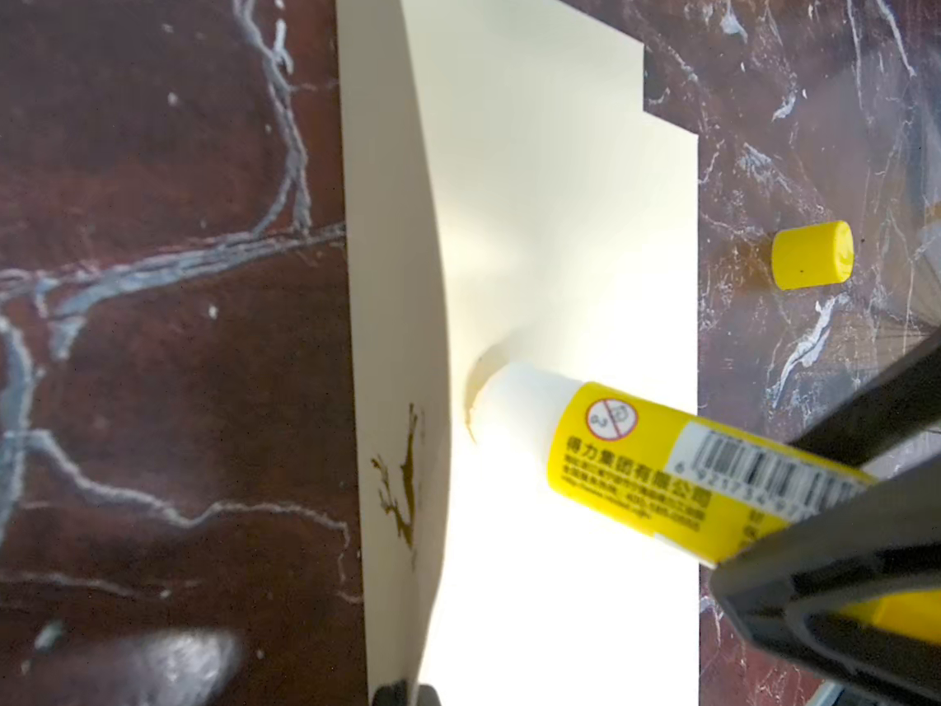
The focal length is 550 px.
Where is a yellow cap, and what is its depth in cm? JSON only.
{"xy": [812, 255], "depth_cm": 24.3}
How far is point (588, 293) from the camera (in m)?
0.164
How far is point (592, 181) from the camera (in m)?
0.165
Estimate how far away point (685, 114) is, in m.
0.202
